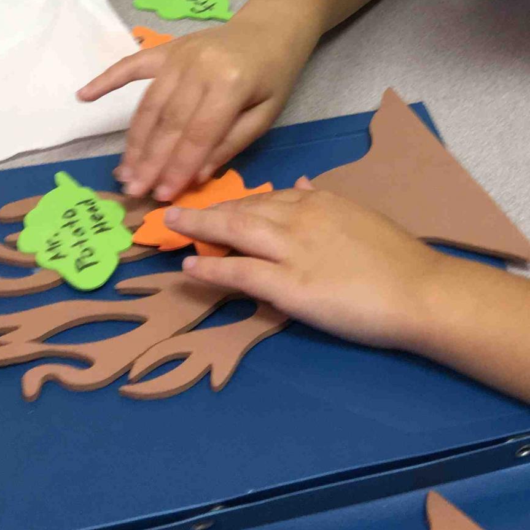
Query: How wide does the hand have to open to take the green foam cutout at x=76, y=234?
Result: 1.9 in
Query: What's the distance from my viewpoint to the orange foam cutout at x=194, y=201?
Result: 21.5 in
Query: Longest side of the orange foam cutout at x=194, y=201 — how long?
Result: 2.7 in
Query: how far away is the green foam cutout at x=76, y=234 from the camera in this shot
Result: 21.0 in
